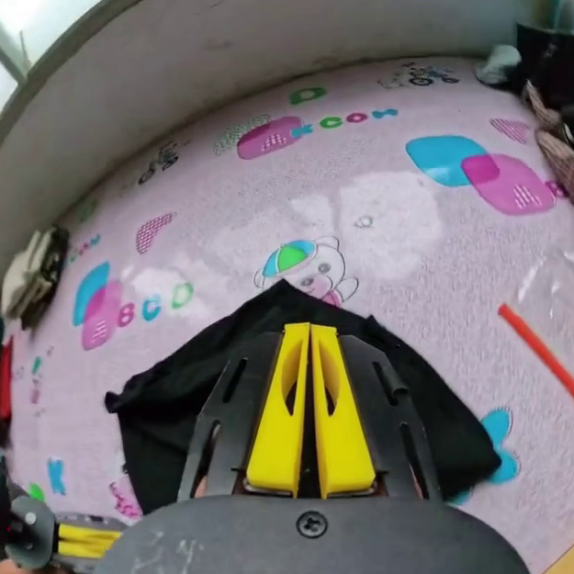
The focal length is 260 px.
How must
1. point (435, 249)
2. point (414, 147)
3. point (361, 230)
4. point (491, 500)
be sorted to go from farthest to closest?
point (414, 147) > point (361, 230) > point (435, 249) > point (491, 500)

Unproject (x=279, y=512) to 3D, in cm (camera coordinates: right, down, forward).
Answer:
(-0.3, 4.5, 3.9)

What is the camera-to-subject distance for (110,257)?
1.761 ft

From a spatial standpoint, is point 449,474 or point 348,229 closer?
point 449,474

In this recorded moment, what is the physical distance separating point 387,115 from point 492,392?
0.534m

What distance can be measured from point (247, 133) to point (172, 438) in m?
0.627

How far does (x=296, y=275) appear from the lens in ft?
1.102

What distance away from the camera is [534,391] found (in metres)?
0.177

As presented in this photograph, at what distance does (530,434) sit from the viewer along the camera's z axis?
0.159 metres

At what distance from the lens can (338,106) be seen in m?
0.516

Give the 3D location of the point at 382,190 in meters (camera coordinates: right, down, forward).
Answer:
(0.139, -0.147, 0.358)

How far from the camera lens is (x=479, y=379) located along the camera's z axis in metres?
0.208

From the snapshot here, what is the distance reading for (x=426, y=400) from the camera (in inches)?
8.36

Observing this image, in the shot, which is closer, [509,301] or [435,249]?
[509,301]

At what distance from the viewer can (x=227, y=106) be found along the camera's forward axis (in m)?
0.710

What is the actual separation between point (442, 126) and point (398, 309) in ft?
1.331

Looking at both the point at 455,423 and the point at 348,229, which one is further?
the point at 348,229

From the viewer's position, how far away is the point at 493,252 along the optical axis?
263mm

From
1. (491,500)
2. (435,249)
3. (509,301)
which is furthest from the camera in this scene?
(435,249)

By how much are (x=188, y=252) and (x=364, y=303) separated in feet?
1.007

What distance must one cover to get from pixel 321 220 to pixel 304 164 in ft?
0.475

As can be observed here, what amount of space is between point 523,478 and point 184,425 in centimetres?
40.1

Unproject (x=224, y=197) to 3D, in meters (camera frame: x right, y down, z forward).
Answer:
(-0.117, -0.167, 0.466)
